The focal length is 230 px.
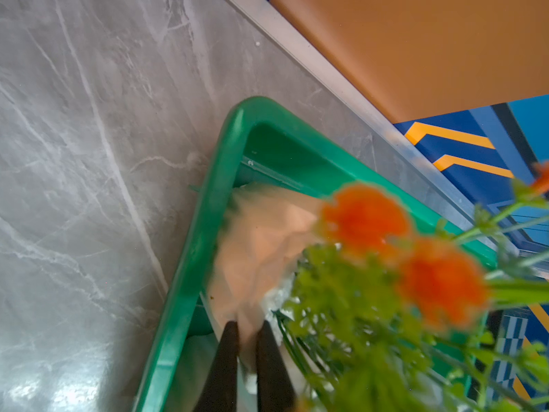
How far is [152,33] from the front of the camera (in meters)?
0.133

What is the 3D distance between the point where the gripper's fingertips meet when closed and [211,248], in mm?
37

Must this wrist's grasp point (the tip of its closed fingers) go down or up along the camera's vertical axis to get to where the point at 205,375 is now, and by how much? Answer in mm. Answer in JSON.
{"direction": "down", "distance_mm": 46}

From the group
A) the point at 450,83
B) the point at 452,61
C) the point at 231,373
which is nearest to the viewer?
the point at 231,373

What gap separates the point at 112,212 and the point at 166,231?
0.035m

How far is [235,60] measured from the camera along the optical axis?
0.538 feet

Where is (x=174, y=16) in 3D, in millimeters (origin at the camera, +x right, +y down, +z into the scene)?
(-64, -113, 138)

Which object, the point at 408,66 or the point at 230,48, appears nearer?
the point at 230,48

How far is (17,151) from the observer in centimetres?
10.5

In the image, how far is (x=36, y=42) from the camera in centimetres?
10.4

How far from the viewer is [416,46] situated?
0.655ft

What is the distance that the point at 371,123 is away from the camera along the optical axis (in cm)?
26.8

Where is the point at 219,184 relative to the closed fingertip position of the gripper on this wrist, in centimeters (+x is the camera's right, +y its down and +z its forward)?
(-1.5, -5.8, 0.9)

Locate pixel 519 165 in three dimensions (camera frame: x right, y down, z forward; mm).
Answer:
(286, -45, 307)

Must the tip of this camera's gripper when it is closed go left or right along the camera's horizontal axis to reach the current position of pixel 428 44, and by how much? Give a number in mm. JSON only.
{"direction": "right", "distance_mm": 130}

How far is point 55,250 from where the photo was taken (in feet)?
0.387

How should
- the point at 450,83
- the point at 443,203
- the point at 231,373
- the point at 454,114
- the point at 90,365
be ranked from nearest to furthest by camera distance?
the point at 231,373 → the point at 90,365 → the point at 450,83 → the point at 454,114 → the point at 443,203

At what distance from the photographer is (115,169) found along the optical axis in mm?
130

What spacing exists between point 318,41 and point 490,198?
385 mm

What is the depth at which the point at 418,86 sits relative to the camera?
0.238 m

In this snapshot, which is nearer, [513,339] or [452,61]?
[452,61]

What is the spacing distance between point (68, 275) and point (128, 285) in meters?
0.032

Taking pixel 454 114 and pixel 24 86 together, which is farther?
pixel 454 114

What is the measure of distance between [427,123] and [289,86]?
7.37 inches

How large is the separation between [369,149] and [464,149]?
145 mm

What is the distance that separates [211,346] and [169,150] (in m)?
0.130

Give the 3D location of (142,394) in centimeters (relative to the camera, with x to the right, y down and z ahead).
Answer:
(-5.9, 7.8, 9.7)
